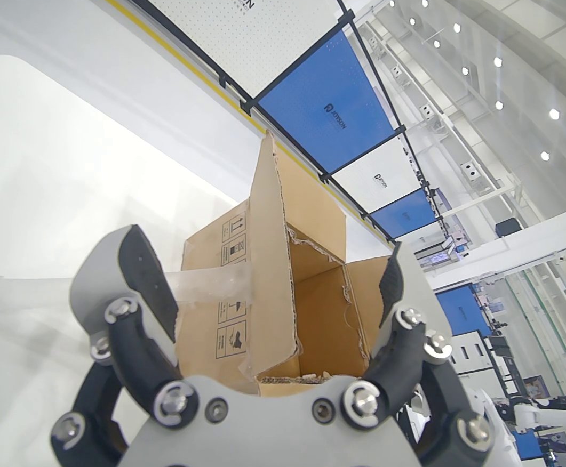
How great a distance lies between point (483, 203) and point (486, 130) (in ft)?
5.849

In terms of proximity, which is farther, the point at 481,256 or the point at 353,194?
the point at 481,256

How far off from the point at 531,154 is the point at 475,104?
5.511 feet

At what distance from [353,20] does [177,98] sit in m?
1.408

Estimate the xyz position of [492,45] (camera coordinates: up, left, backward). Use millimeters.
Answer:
(3784, -4216, -4882)

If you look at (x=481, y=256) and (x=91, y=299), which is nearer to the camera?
(x=91, y=299)

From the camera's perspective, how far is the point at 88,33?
4.199 feet

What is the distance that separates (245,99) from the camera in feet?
7.503

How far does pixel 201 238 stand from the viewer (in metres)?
0.416

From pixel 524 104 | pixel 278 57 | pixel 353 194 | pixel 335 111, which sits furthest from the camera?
pixel 524 104

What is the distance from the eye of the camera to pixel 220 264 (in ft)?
1.129

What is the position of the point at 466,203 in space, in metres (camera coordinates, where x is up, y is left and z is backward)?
(0.625, -3.813, -5.380)

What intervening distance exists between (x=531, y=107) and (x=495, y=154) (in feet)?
3.670

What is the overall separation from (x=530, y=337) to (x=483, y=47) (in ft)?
19.659

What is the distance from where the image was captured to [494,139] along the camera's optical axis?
222.53 inches

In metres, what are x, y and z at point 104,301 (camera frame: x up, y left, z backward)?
(-0.023, 0.060, -0.081)

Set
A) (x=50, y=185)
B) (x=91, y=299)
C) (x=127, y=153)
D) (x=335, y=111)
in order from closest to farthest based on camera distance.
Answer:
(x=91, y=299)
(x=50, y=185)
(x=127, y=153)
(x=335, y=111)

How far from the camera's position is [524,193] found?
16.976 feet

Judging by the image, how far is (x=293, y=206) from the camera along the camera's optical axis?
447 millimetres

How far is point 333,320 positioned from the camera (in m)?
0.533

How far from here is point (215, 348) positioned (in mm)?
276

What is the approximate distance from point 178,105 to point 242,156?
1.953 ft
